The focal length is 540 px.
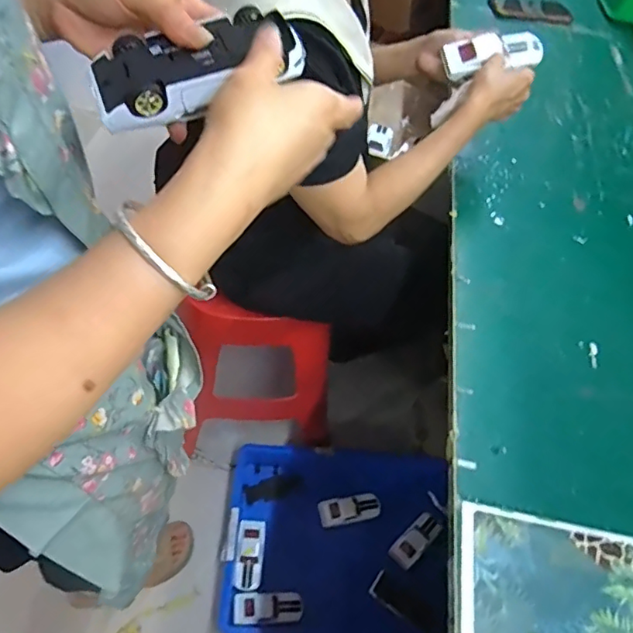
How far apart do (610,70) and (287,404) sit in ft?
2.969

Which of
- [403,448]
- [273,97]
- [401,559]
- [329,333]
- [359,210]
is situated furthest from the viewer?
[403,448]

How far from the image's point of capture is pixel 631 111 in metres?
0.955

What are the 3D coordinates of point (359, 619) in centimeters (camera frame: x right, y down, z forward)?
(8.5, 60.3, 108.2)

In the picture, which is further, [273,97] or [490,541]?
[490,541]

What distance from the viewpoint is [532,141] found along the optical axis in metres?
0.857

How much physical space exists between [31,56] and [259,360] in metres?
1.079

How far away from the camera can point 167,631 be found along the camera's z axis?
1.045 m

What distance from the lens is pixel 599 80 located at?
1026mm

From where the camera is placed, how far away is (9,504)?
352 millimetres

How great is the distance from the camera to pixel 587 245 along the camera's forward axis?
0.725m

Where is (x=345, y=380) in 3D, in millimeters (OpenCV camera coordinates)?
(75, 165, 1389)

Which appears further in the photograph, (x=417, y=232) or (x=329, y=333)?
(x=329, y=333)

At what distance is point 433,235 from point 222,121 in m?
0.689

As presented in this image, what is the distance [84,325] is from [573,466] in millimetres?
491

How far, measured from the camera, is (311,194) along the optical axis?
0.619m

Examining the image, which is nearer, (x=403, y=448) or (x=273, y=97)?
(x=273, y=97)

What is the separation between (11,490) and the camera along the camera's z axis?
34.9 cm

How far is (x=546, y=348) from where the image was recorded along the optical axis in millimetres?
621

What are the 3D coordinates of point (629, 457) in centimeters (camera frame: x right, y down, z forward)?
(31.5, 14.2, 55.1)

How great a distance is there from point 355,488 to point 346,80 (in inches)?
35.12

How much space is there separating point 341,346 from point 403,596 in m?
0.529

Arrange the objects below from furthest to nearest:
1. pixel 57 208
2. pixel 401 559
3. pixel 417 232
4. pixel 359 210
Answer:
pixel 401 559 → pixel 417 232 → pixel 359 210 → pixel 57 208
